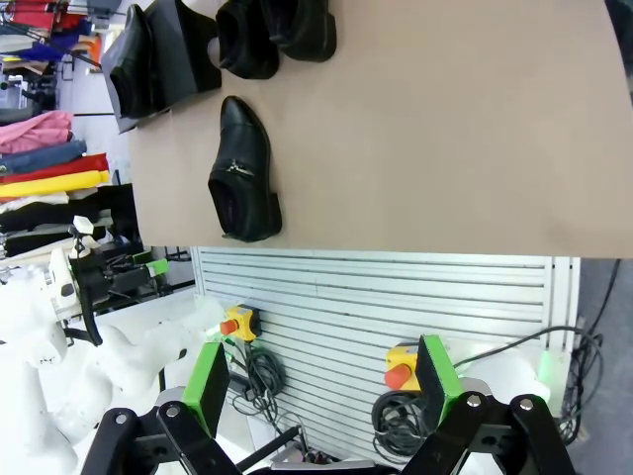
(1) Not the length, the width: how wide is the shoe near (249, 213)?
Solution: approximately 10.1 cm
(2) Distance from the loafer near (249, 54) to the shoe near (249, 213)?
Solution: approximately 25.8 cm
